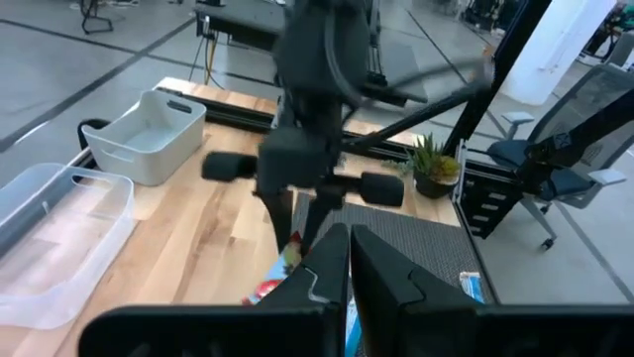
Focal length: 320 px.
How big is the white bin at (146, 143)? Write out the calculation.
Actual size ≈ 22.0 cm
Opposite edges: (100, 167), (205, 108)
Size in the image = √((205 − 100)² + (167 − 108)²) = 120 px
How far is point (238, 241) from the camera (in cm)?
52.1
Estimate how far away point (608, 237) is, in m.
2.22
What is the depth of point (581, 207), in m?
1.89
